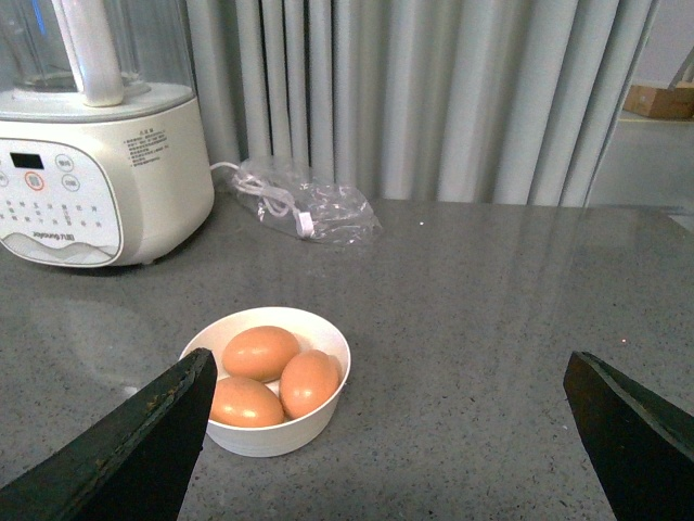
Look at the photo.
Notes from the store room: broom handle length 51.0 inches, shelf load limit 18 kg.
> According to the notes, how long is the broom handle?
The broom handle is 51.0 inches long.
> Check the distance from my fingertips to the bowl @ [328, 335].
Around 236 millimeters
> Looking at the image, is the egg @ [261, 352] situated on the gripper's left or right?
Left
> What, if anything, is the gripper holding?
The gripper is open and isn't holding anything.
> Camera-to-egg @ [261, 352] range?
Around 315 millimeters
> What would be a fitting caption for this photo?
Three brown eggs sit in a white bowl on a dark speckled tabletop near a kitchen appliance.
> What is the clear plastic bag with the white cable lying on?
The dark speckled tabletop
